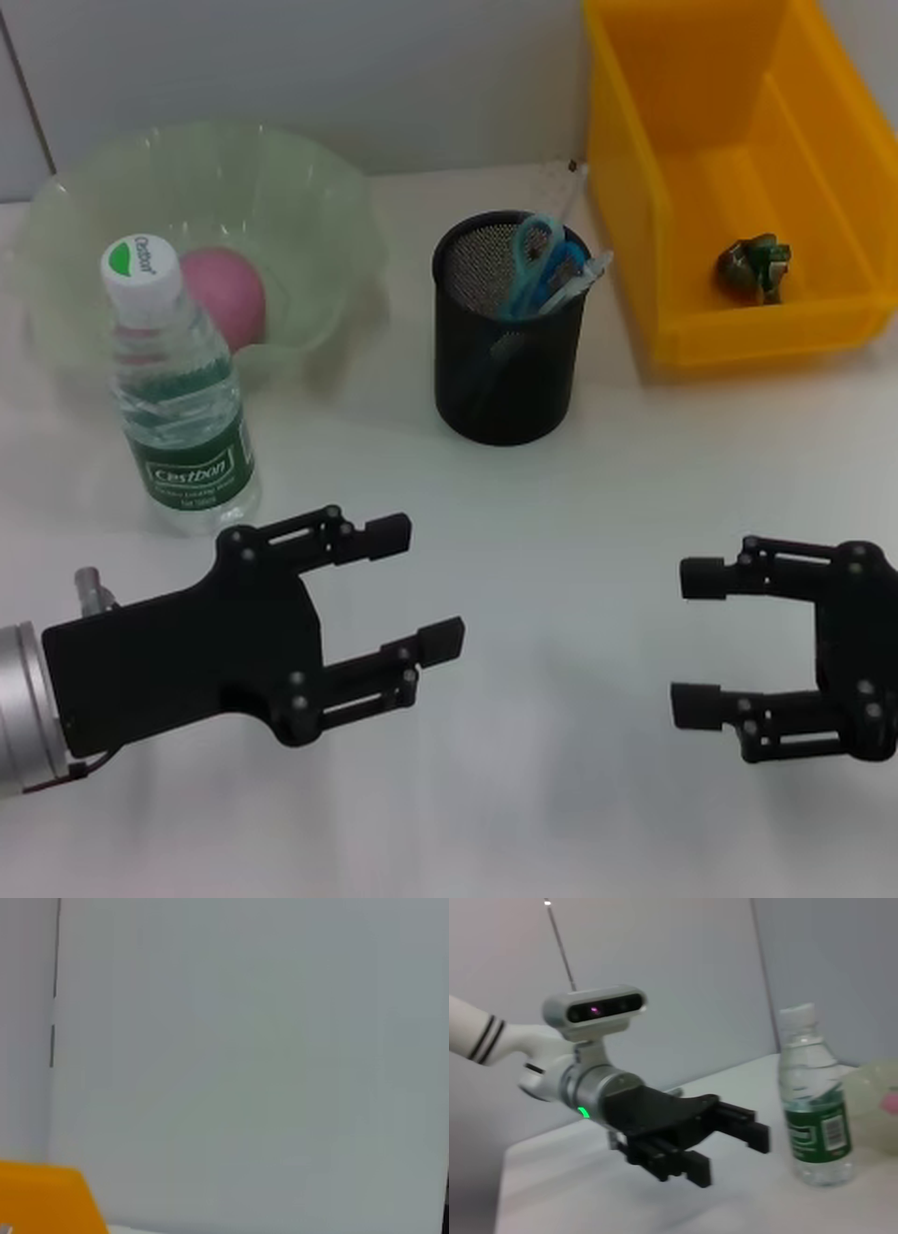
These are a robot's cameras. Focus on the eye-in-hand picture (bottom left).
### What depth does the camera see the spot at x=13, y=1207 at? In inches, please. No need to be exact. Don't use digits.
Twenty inches

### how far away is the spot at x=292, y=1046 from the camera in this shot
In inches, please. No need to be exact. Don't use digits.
Thirty-one inches

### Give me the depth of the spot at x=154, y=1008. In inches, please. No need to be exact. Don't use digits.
Thirty-two inches

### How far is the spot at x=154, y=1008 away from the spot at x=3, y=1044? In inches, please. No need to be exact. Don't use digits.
Six inches

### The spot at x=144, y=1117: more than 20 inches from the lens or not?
Yes

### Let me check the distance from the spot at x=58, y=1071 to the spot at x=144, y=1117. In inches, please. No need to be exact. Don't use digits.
Four inches

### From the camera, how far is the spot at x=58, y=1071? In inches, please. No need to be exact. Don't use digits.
Thirty-three inches

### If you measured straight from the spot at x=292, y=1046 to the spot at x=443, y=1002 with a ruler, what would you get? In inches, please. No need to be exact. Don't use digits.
Six inches

